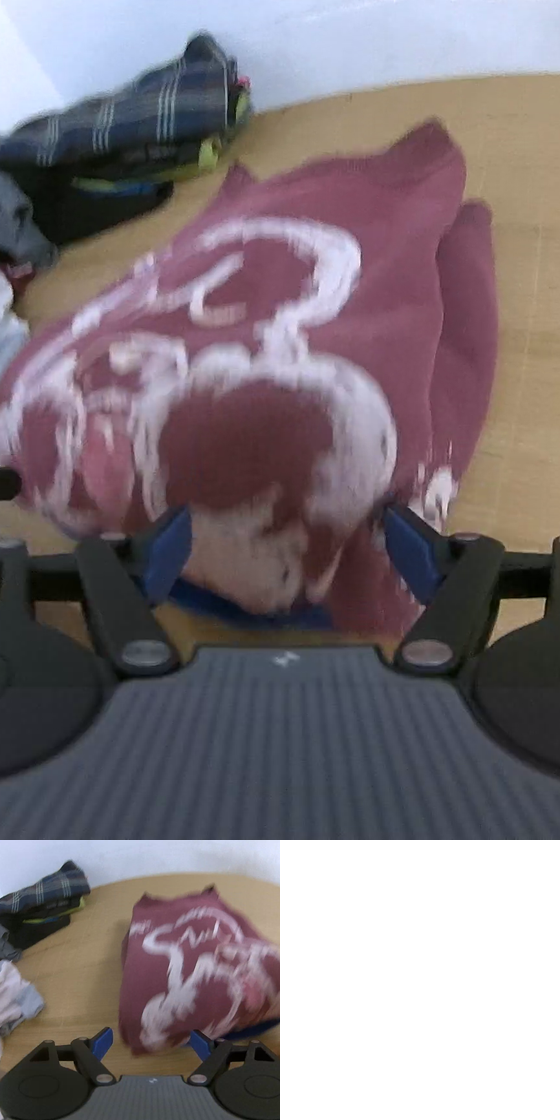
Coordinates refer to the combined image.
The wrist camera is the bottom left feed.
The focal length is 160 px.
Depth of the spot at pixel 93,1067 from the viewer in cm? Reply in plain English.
Roughly 6.5 cm.
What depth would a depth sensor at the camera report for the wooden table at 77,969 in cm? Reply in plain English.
Maybe 39.1 cm.
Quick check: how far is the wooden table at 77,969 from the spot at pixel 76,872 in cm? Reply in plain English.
It's about 48.9 cm.
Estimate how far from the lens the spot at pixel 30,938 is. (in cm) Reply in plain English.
50.3 cm from the camera.
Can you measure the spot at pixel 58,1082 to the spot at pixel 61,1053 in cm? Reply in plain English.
Straight line: 3.4 cm.
